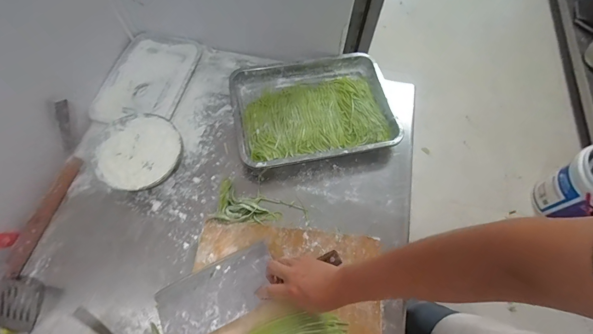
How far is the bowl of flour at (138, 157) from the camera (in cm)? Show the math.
Endpoints: (94, 152), (182, 152)
Actual size ≈ 19.8 cm
Apparent size = 182 − 94 = 88 px
Focal length ≈ 320 px
Distance from the camera = focal length × actual size / apparent size = 320 × 19.8 / 88 = 72.0 cm
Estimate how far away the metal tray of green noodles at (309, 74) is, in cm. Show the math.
Endpoints: (234, 123), (387, 98)
Actual size ≈ 38.9 cm
Apparent size = √((387 − 234)² + (123 − 98)²) = 155 px
Distance from the camera = focal length × actual size / apparent size = 320 × 38.9 / 155 = 80.3 cm
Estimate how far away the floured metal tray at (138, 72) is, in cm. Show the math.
Endpoints: (153, 34), (108, 123)
Actual size ≈ 26.5 cm
Apparent size = √((153 − 108)² + (123 − 34)²) = 100 px
Distance from the camera = focal length × actual size / apparent size = 320 × 26.5 / 100 = 84.8 cm
